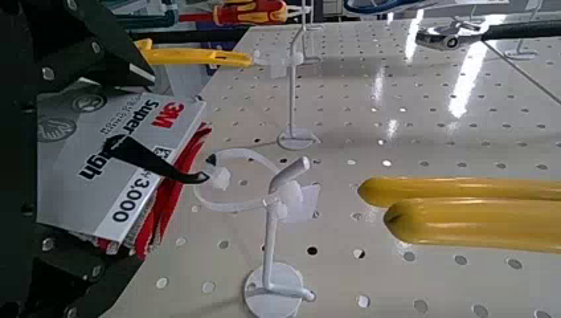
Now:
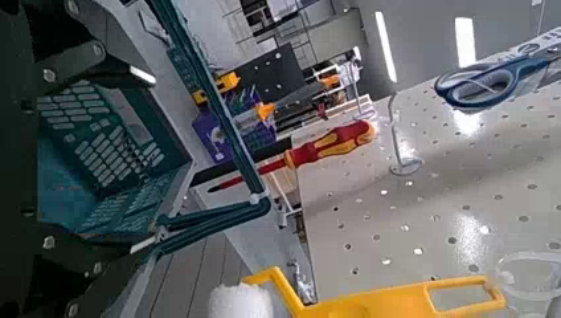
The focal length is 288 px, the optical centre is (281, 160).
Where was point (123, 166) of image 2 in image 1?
out of view
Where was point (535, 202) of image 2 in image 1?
[362, 90]
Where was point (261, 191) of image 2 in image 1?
[168, 4]
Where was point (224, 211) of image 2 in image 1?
[141, 17]
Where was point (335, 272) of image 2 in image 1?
[212, 96]
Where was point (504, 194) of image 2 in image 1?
[350, 84]
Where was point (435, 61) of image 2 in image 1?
hidden
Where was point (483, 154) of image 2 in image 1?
[362, 64]
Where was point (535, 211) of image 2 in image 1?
[356, 94]
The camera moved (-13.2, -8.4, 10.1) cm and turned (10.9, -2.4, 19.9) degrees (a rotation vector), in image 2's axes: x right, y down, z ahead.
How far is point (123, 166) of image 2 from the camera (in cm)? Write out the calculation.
Match in image 1: out of view, so can't triangulate
Depth: about 38.8 cm
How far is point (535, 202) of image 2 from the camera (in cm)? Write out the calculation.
Match in image 1: (362, 90)
Lens distortion: small
With the camera's turn undone = (362, 90) rotated by (-10.9, 2.4, -19.9) degrees = (353, 120)
Parallax in x = 353 - 535 = -182 px
Pixels from centre = 353 - 281 = 72 px
Depth = (focal length * move right - pixels from centre * move ahead) / parallax = (288 * (-13.2) - 72 * 10.1) / (-182) = (-3801.6 - 727.2) / (-182) = -4528.8 / (-182) = 24.9 cm
